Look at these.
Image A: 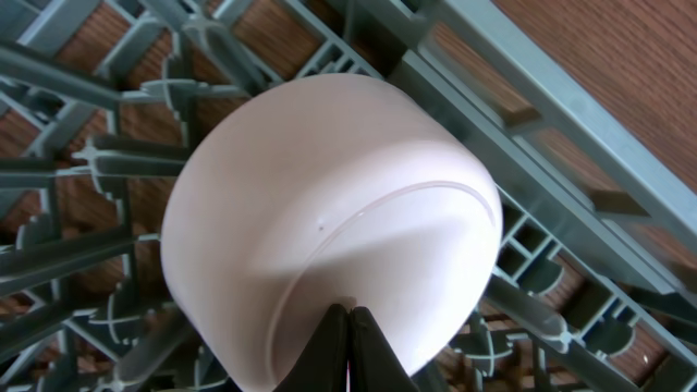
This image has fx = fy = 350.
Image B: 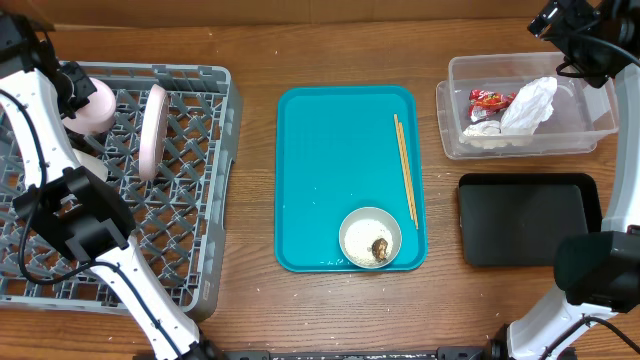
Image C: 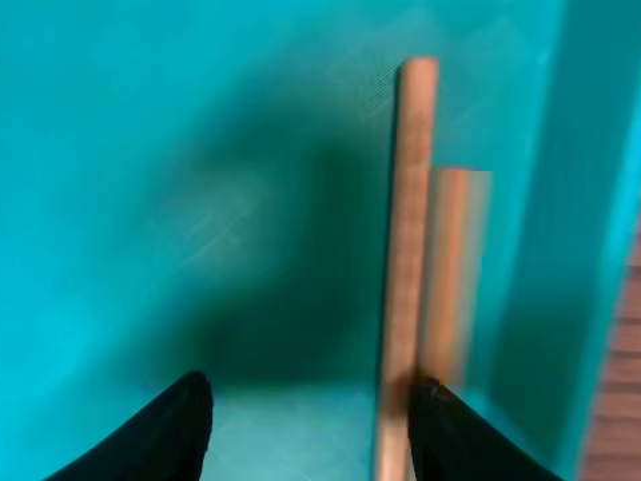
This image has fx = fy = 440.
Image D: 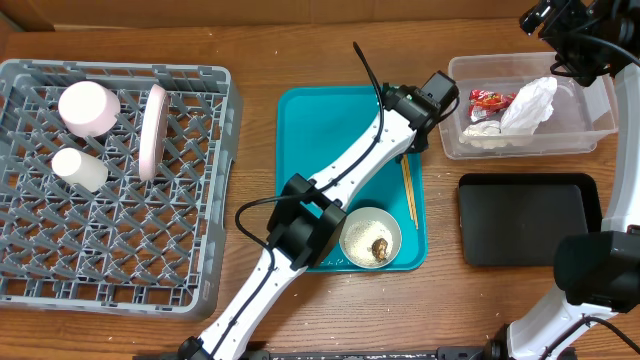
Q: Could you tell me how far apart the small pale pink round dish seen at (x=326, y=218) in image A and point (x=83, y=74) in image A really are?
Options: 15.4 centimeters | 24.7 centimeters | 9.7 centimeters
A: 15.4 centimeters
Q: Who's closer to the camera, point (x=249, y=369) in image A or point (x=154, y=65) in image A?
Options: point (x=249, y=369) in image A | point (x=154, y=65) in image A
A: point (x=249, y=369) in image A
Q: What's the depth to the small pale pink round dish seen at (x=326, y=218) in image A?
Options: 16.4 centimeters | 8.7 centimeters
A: 8.7 centimeters
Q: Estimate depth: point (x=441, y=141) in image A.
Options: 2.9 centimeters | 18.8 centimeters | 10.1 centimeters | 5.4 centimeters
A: 10.1 centimeters
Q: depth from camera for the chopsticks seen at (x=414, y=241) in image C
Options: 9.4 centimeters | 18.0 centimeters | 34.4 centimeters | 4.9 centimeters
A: 9.4 centimeters
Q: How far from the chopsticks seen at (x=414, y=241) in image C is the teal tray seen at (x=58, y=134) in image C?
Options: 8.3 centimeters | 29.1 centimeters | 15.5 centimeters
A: 8.3 centimeters
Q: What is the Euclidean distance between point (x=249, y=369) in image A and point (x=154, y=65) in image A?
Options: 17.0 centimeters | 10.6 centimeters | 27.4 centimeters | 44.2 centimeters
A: 17.0 centimeters
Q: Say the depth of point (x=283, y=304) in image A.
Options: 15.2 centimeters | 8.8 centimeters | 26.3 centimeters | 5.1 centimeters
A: 8.8 centimeters
